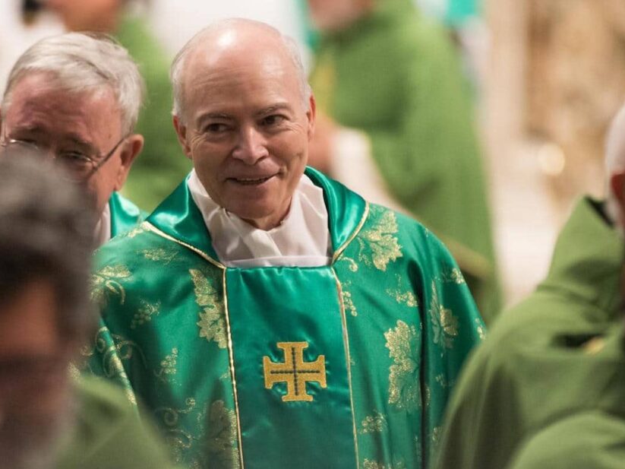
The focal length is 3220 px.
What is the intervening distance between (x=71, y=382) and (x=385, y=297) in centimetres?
294

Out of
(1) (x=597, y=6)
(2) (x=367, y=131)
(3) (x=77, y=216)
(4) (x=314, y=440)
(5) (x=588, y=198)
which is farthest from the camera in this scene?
(1) (x=597, y=6)

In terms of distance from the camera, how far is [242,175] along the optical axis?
21.4 feet

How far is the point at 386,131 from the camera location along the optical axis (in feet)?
43.8

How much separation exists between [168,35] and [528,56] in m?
1.88

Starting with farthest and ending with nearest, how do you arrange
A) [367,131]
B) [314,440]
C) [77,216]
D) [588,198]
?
[367,131]
[314,440]
[588,198]
[77,216]

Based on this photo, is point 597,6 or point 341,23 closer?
point 341,23

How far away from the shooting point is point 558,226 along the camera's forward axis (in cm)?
1671

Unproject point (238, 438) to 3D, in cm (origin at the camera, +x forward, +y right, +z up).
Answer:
(658, -15, -42)

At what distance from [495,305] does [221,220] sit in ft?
21.3

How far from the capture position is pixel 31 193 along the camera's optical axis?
12.0 feet

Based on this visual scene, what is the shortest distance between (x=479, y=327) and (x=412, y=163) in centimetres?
617

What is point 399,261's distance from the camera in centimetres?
693

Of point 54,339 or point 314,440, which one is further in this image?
point 314,440

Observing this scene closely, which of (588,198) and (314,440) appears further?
(314,440)

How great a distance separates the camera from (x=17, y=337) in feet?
12.2

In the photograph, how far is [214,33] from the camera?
6.74m

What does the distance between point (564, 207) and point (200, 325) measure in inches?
395

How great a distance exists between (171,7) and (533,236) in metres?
2.23

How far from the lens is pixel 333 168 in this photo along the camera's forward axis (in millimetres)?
12882

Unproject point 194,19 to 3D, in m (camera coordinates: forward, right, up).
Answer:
(16.74, -0.62, 1.12)

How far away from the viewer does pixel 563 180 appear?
1663 cm

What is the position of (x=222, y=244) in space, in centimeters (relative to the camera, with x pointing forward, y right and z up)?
(680, -19, -2)
